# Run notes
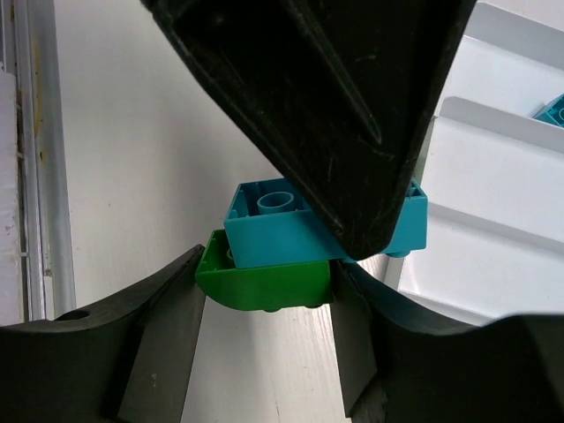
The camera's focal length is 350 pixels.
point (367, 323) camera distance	80 mm
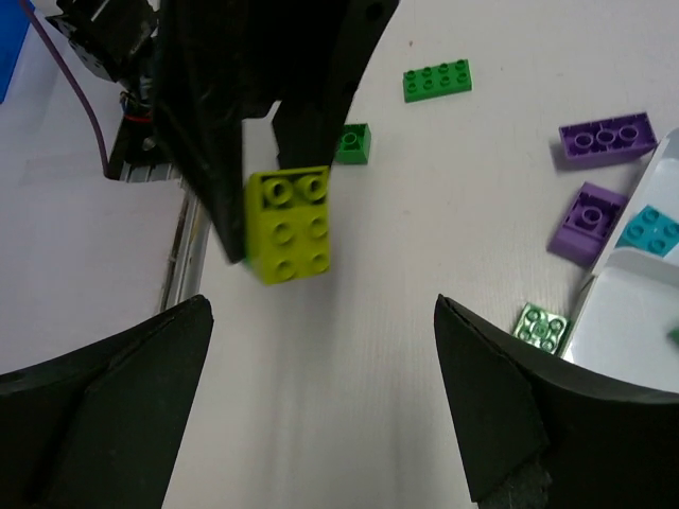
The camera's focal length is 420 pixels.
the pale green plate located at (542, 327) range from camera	293 mm
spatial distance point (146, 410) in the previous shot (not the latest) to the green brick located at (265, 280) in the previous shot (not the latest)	51 mm
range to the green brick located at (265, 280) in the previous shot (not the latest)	117 mm
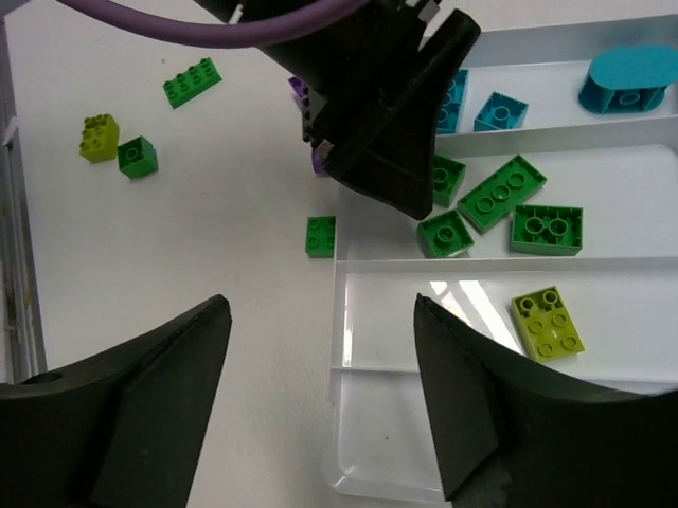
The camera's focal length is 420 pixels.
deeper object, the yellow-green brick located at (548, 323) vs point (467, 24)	The yellow-green brick located at (548, 323)
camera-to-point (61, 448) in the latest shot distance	61 mm
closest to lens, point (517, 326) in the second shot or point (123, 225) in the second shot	Point (517, 326) in the second shot
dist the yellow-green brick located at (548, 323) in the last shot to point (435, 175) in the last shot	142 mm
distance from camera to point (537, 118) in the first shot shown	339 mm
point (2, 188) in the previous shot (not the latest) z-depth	555 mm
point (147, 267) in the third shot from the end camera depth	305 mm
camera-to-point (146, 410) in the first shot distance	83 mm
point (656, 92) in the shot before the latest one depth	347 mm
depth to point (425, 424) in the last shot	302 mm
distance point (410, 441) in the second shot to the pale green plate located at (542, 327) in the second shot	128 mm
